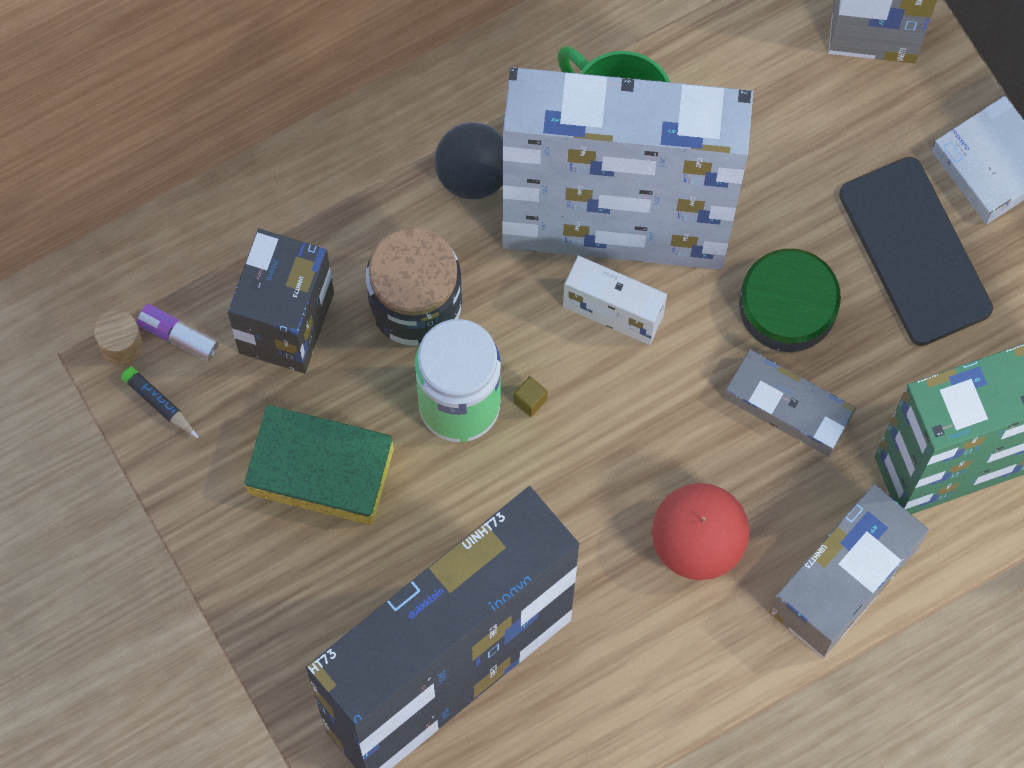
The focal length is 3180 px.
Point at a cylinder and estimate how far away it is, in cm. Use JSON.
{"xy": [118, 337], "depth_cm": 268.7}
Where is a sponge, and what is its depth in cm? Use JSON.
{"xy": [319, 464], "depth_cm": 266.4}
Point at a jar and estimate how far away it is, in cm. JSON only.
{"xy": [458, 380], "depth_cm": 257.0}
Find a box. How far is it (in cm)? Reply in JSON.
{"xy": [848, 571], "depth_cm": 260.5}
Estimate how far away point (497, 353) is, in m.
2.596
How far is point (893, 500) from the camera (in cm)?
262.1
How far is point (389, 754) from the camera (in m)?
2.566
